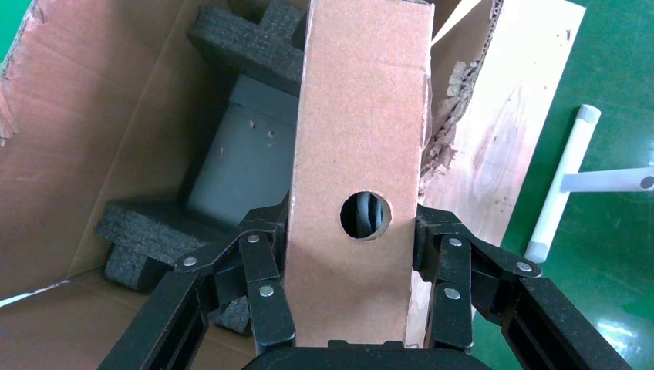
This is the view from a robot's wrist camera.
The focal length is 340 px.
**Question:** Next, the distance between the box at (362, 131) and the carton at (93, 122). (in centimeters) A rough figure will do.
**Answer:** ~31 cm

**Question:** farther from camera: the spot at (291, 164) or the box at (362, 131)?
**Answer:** the spot at (291, 164)

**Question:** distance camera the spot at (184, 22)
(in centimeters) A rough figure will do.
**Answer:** ~39 cm

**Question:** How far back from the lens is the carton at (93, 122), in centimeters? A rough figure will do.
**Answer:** ~32 cm

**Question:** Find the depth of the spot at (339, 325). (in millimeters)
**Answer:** ~133 mm

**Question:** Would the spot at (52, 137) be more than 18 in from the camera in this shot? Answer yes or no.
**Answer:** no

